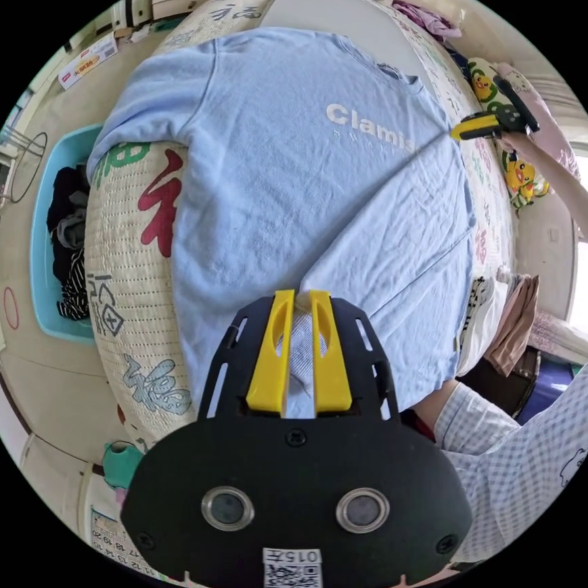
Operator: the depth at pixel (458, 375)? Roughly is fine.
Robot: Approximately 21 inches.
